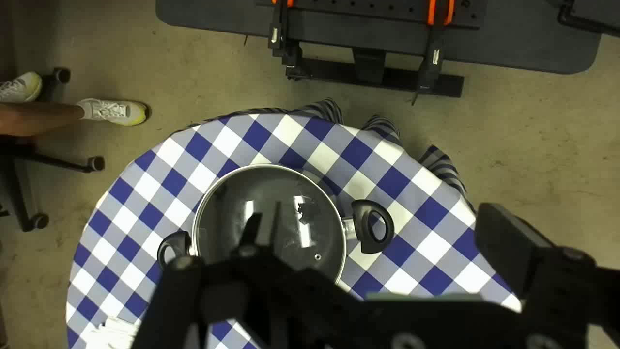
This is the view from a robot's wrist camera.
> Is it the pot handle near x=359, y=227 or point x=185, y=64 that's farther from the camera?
Point x=185, y=64.
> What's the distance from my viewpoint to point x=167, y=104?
1.49 metres.
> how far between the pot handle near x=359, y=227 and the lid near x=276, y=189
0.20 metres.
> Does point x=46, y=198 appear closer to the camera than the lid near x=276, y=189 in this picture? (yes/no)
No.
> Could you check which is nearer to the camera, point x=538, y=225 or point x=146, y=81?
Point x=538, y=225.
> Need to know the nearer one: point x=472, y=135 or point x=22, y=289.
Point x=472, y=135.
